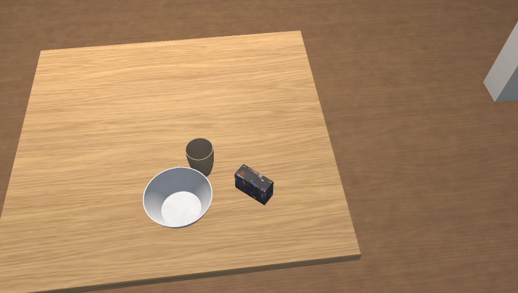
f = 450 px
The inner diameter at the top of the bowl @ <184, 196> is 14.4 cm.
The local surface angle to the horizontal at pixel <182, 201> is 0°.
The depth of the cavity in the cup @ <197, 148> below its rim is 8.7 cm.
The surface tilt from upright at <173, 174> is 23°.
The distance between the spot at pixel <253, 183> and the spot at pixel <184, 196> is 16.7 cm.
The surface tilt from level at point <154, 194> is 64°.
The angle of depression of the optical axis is 54°.
